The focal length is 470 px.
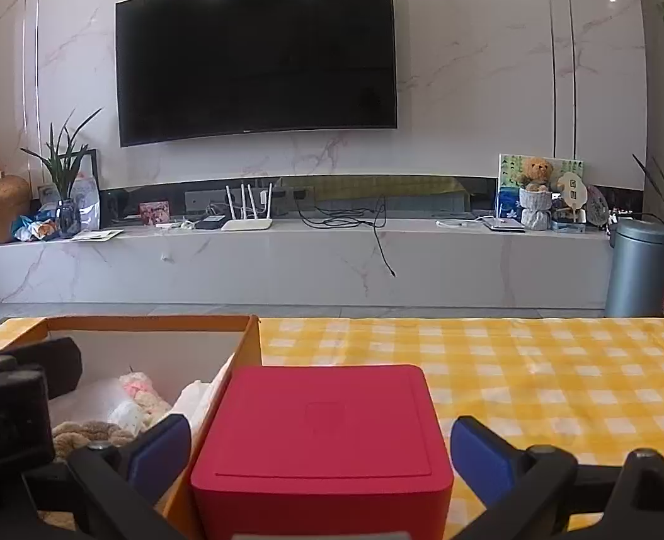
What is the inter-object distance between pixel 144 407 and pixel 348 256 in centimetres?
140.4

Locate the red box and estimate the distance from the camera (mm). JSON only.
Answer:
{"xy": [324, 433], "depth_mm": 208}

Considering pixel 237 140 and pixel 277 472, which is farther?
pixel 237 140

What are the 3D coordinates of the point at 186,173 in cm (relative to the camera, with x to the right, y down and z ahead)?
(-61.0, -41.3, 189.7)

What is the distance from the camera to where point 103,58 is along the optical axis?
1.768 metres

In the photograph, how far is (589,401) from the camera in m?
0.399

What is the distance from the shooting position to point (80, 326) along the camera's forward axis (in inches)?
14.19

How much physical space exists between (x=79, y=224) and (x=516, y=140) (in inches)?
73.65

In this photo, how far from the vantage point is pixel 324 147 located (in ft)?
5.951

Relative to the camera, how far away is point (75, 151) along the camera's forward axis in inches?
74.35

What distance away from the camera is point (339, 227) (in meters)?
1.694

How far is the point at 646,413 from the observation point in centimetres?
36.9

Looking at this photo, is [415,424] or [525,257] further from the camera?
[525,257]

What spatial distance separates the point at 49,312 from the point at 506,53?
214.5 centimetres

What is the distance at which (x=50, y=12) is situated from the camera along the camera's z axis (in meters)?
1.713

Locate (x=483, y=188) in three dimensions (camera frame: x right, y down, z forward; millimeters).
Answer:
(600, -331, 1793)

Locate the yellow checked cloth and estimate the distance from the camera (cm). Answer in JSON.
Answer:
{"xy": [582, 389], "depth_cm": 42.0}

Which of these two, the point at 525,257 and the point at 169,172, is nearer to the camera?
the point at 525,257

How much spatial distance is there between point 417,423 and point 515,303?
157.2 cm
